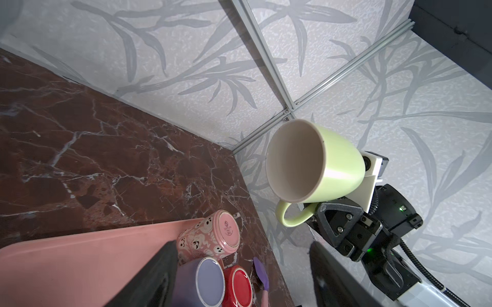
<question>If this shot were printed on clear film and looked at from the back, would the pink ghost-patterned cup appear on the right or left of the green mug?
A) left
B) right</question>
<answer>B)</answer>
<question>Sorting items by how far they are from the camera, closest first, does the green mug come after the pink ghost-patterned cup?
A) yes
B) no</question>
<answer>B)</answer>
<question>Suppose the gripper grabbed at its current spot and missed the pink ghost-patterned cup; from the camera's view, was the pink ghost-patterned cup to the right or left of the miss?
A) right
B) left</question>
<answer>B)</answer>
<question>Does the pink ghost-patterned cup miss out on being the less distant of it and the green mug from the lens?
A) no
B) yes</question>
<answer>B)</answer>
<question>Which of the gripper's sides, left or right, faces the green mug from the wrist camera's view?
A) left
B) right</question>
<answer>B)</answer>
